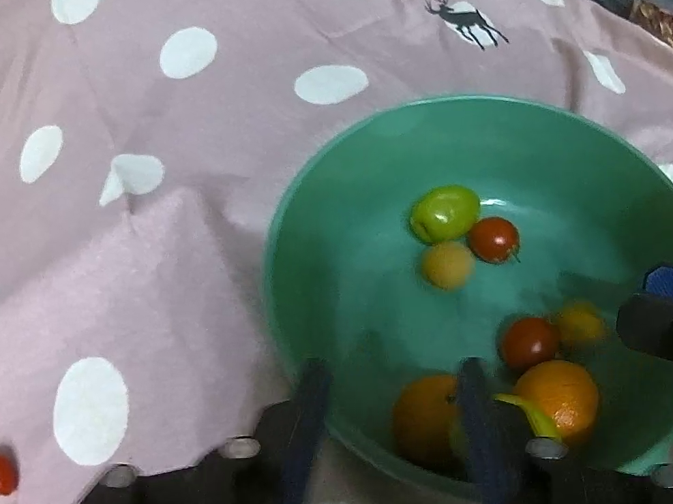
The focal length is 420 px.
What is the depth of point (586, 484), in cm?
6.9
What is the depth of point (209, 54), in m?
0.391
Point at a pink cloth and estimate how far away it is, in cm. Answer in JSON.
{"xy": [181, 0], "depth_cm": 37.6}
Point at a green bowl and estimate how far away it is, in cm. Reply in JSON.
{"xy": [317, 204], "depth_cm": 20.4}
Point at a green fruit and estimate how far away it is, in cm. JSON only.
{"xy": [445, 212], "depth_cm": 24.3}
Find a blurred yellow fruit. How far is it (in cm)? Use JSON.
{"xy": [447, 265], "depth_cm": 23.3}
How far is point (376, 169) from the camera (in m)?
0.232
